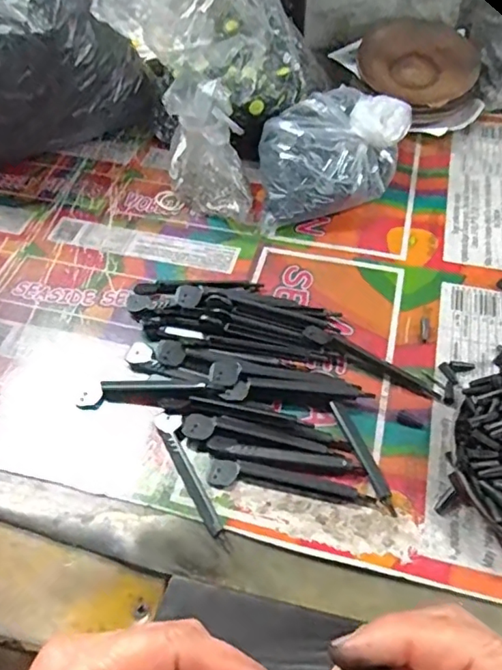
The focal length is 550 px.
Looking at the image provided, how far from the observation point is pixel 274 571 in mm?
276

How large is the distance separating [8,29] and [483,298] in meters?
0.40

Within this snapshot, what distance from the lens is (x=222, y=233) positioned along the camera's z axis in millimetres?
446

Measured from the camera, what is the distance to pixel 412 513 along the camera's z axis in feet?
0.96

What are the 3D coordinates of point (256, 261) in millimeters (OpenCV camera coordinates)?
(4, -56, 424)

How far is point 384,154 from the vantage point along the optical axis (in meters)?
0.47

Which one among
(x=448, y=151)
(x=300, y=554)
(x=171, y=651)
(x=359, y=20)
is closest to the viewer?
(x=171, y=651)

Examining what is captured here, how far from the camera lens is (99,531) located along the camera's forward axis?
0.929ft

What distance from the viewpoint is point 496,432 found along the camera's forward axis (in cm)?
29.6

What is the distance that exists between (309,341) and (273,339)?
0.077 ft

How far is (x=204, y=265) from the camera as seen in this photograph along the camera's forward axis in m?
0.42

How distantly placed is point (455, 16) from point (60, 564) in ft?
2.07

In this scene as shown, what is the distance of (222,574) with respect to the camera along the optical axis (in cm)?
27.3

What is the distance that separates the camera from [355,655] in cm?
16.2

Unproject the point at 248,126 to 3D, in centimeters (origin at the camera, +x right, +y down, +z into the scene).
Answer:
(-0.2, -18.3, 48.5)

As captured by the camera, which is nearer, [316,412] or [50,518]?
[50,518]

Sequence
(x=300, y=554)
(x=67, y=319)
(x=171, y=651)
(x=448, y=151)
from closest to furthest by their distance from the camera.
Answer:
(x=171, y=651), (x=300, y=554), (x=67, y=319), (x=448, y=151)

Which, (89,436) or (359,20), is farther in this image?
(359,20)

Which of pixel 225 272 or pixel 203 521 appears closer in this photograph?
pixel 203 521

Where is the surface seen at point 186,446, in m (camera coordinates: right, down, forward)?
(-0.038, 0.066, 0.320)

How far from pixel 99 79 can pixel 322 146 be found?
0.667ft

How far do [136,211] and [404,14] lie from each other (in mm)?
376

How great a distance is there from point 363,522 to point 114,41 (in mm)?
440
